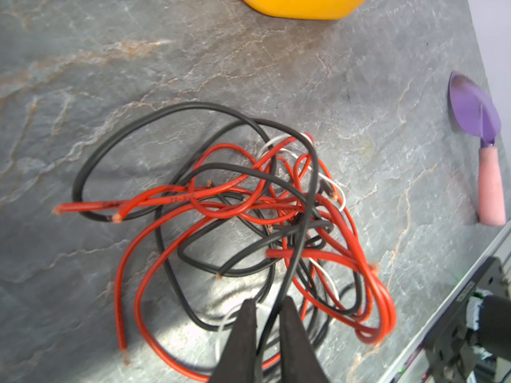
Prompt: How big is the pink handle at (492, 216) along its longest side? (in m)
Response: around 0.099 metres

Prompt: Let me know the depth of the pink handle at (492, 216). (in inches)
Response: around 11.4 inches

